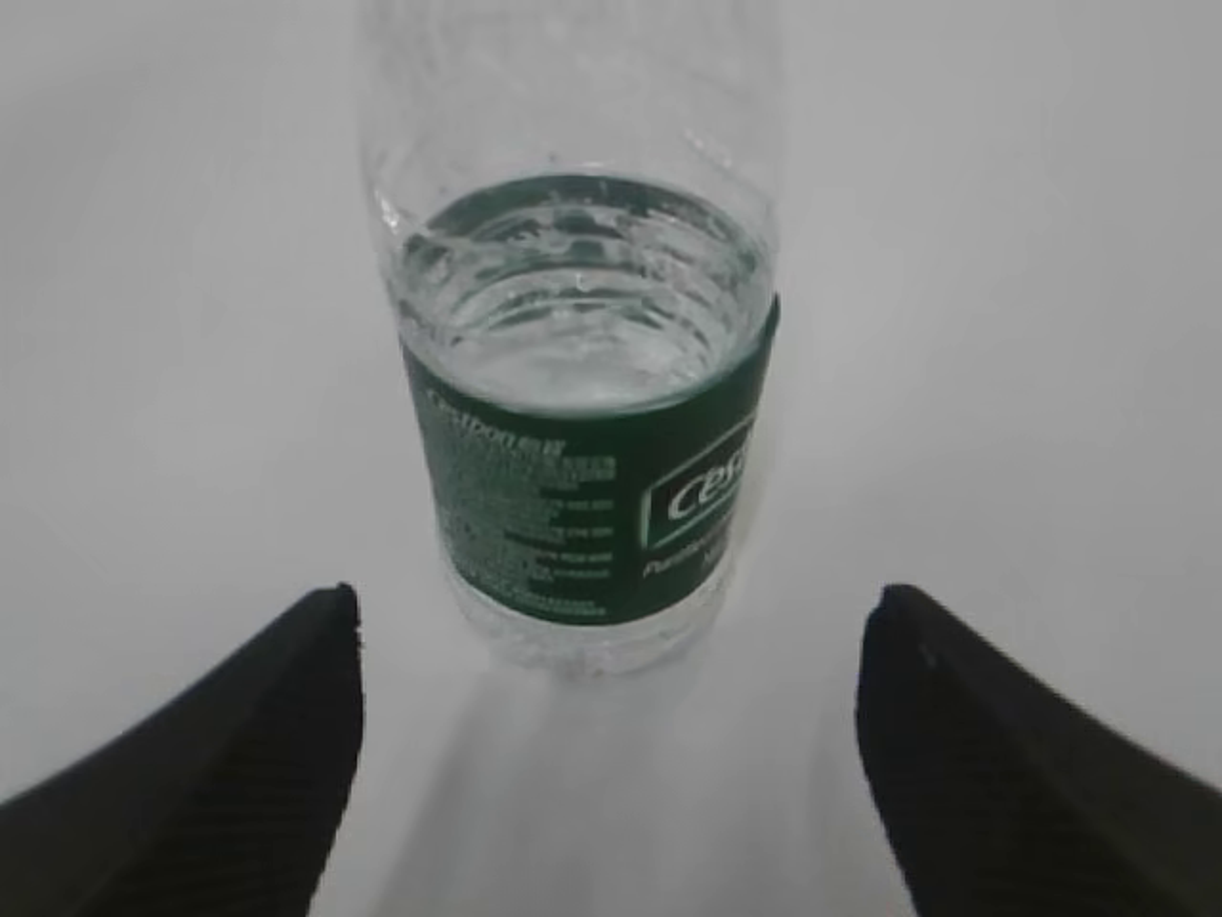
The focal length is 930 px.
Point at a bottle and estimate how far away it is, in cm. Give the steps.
Pixel: (579, 434)
Opposite edges: (400, 337), (770, 337)
Apparent span = 770 − 400 = 370 px
True span ≈ 5.6 cm
Depth = focal length × true span / apparent span = 930 × 5.6 / 370 = 14.1 cm
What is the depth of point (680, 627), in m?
0.178
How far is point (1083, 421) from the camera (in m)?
0.236
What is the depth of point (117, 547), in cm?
20.9
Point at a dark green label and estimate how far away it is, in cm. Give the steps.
Pixel: (583, 520)
Opposite edges: (434, 496), (744, 457)
Apparent span = √((744 − 434)² + (496 − 457)²) = 312 px
True span ≈ 5.3 cm
Depth = focal length × true span / apparent span = 930 × 5.3 / 312 = 15.8 cm
